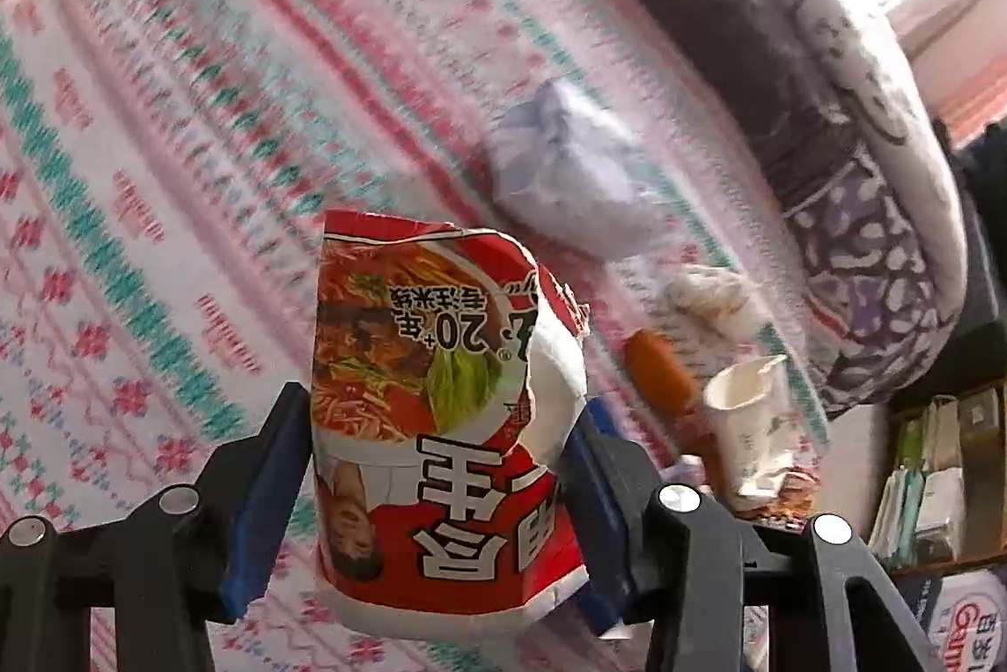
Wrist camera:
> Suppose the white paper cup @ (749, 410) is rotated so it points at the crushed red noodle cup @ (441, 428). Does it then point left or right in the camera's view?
Left
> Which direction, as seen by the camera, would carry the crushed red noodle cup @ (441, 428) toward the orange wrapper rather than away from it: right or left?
Right
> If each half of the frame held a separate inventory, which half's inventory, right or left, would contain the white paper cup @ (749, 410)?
Right
